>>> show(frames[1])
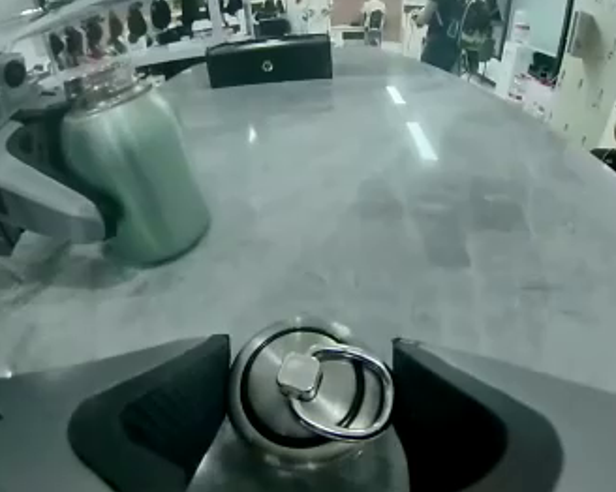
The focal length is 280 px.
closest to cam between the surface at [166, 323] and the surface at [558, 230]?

The surface at [166, 323].

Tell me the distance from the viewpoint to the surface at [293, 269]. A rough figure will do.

7 inches.

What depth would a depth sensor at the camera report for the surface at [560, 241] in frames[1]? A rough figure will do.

6 inches.

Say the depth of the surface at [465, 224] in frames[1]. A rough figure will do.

7 inches.

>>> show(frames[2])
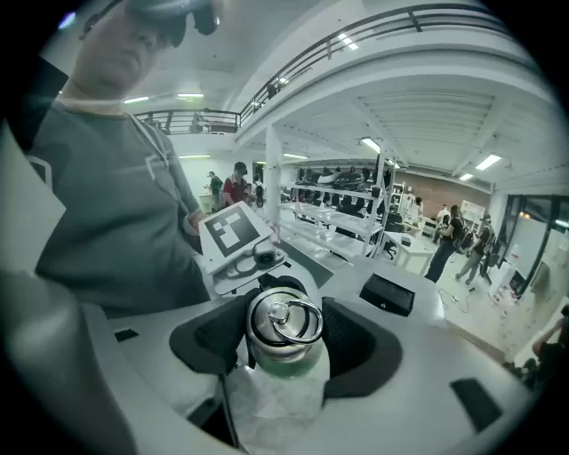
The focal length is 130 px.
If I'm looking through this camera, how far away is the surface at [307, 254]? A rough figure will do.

111 inches.

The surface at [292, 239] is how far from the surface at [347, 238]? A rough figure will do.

61 inches.

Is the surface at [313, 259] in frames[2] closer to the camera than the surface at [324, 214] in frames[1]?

No.

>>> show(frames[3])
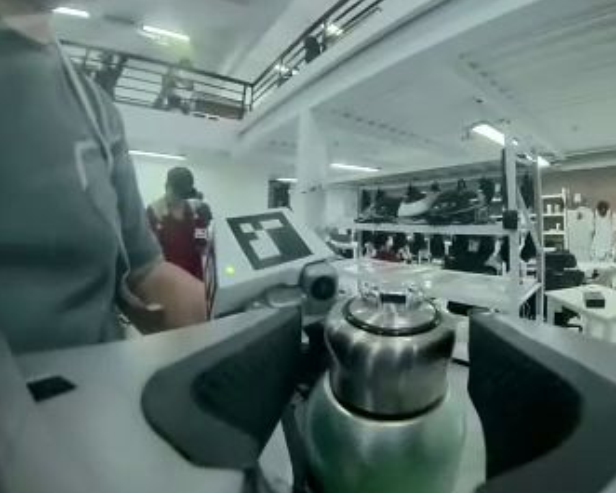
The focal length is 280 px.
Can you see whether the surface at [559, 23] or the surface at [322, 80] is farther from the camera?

The surface at [322, 80].

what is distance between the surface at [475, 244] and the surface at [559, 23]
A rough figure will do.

78 inches.

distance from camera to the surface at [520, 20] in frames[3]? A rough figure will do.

39 inches.

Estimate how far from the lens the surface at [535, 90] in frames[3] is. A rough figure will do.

86 inches.

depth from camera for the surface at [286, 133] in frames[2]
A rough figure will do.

126 inches.

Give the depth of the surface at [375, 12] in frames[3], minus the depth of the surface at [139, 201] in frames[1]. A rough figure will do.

85 inches.

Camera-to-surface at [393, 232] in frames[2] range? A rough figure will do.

92 inches.

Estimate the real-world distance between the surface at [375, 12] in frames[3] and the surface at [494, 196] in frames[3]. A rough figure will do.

94 inches.

